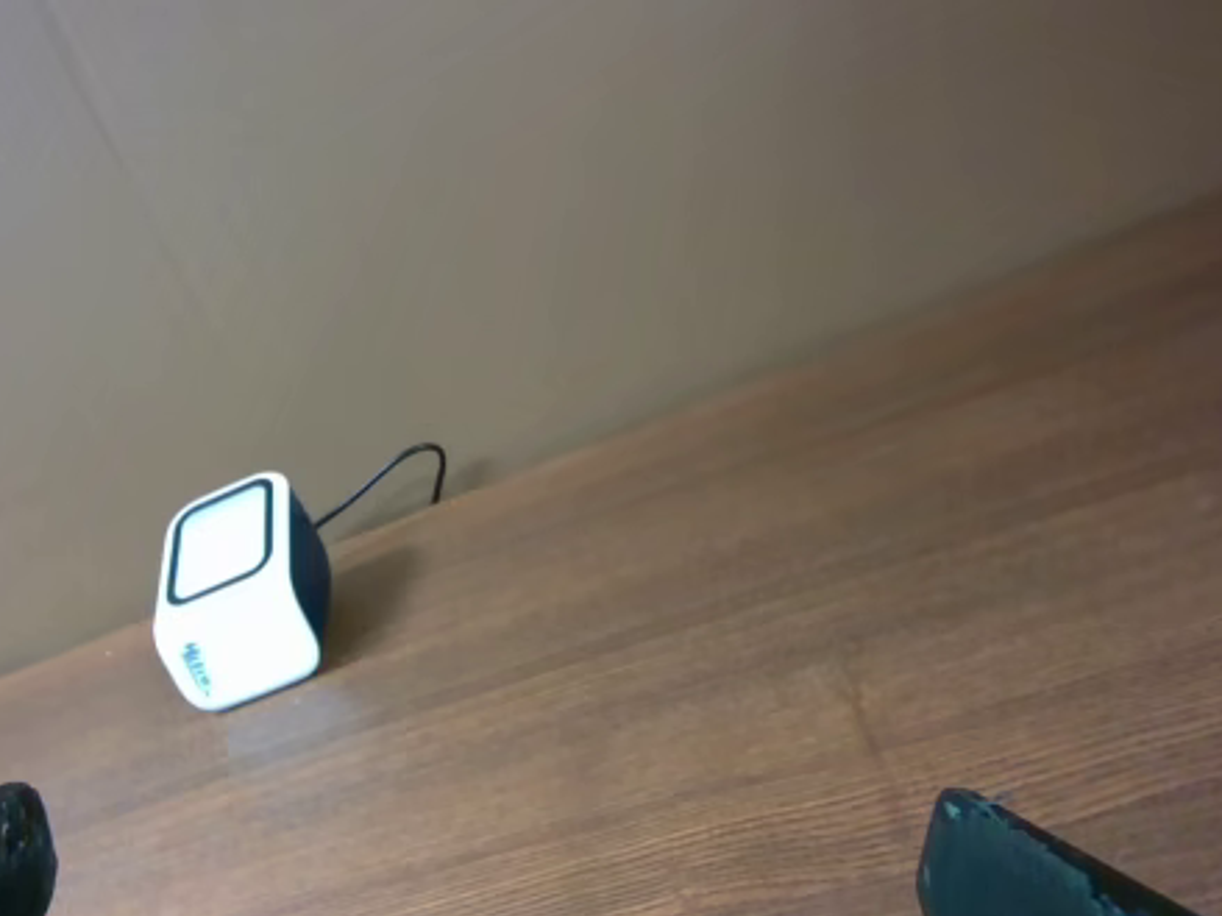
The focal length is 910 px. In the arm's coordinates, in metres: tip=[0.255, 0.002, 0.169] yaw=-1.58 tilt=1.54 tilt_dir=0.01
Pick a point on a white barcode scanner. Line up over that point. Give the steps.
White barcode scanner: at (246, 558)
Spot straight below the gripper: below the picture
Offset right in the picture ≈ -0.206 m
Offset up in the picture ≈ 0.379 m
Picture right, in the arm's axes = (cos(yaw), sin(yaw)) = (cos(-1.58), sin(-1.58)) = (-0.009, -1.000)
Picture up, in the arm's axes = (-sin(yaw), cos(yaw)) = (1.000, -0.009)
Move = offset right · picture right + offset up · picture up = -0.206 · (-0.009, -1.000) + 0.379 · (1.000, -0.009) = (0.381, 0.203) m
Goal = tip + move = (0.255, 0.002) + (0.381, 0.203) = (0.636, 0.205) m
Length of the move = √(0.381² + 0.203²) = 0.432 m
Lined up already (within 0.02 m)? 0.432 ≥ 0.02, so no
